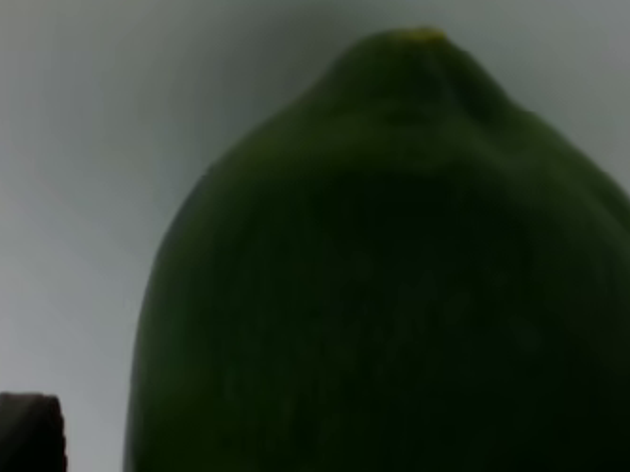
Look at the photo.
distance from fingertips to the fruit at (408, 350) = 3 cm
